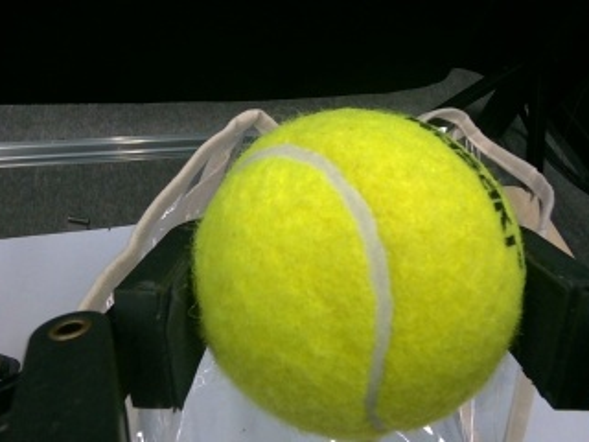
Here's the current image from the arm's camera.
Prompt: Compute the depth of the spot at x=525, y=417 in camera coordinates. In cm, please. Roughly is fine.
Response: Around 23 cm.

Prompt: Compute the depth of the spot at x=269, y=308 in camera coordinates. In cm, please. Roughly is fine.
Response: Around 6 cm.

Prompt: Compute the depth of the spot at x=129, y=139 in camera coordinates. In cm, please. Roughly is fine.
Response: Around 124 cm.

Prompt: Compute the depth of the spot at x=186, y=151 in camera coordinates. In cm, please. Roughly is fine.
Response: Around 126 cm.

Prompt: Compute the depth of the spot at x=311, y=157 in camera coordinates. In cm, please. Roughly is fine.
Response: Around 7 cm.

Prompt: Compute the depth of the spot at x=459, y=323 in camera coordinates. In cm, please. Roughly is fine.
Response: Around 6 cm.

